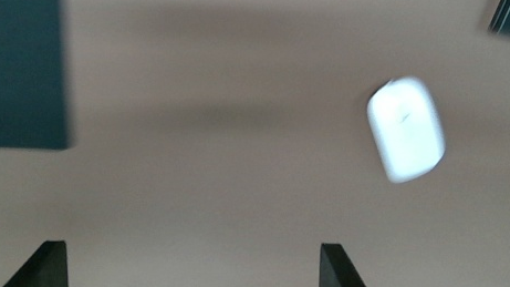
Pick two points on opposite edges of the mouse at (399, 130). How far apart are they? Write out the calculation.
Real span ≈ 6.8 cm
Edges: (374, 139), (438, 117)
Apparent span = √((438 - 374)² + (139 - 117)²) = 68 px
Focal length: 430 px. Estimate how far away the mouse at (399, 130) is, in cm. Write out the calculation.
Distance from the camera = focal length · real span / apparent span = 430 · 6.8 / 68 = 43.0 cm
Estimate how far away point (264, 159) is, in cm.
45.7
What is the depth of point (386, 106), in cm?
43.1
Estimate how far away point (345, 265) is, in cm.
12.9
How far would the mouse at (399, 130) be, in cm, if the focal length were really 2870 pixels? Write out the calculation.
Distance from the camera = focal length · real span / apparent span = 2870 · 6.8 / 68 = 287.0 cm
